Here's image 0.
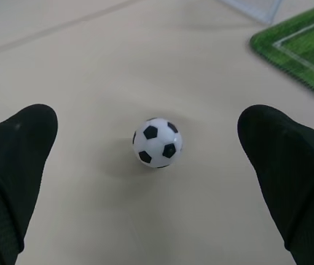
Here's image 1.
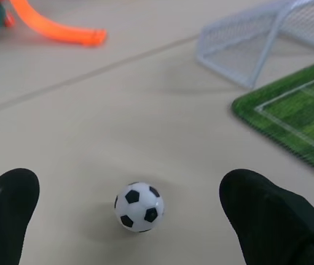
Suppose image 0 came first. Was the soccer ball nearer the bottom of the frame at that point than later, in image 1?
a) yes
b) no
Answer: b
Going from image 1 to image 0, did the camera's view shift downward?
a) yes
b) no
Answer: a
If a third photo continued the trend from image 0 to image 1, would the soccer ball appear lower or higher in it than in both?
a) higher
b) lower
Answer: b
